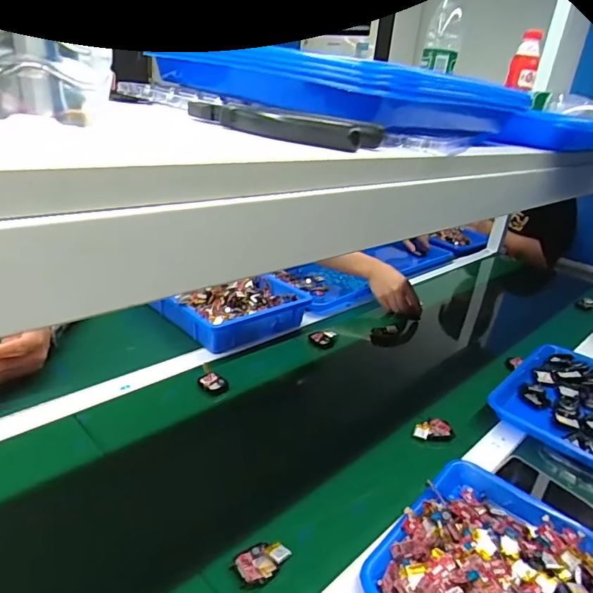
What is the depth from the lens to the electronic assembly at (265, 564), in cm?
47.7
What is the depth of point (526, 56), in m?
1.069
